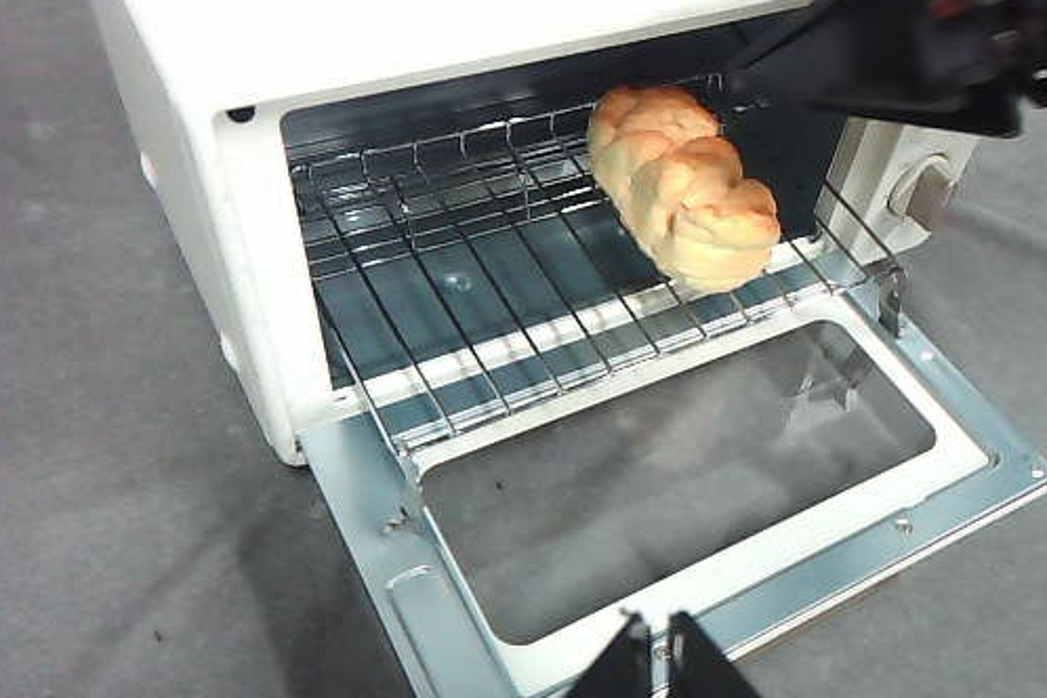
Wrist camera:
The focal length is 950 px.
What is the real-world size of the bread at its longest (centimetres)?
I'd say 10.4 centimeters.
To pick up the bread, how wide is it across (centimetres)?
About 5.7 centimeters, judging by the image.
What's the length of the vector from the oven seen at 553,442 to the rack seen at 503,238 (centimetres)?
The distance is about 11.3 centimeters.
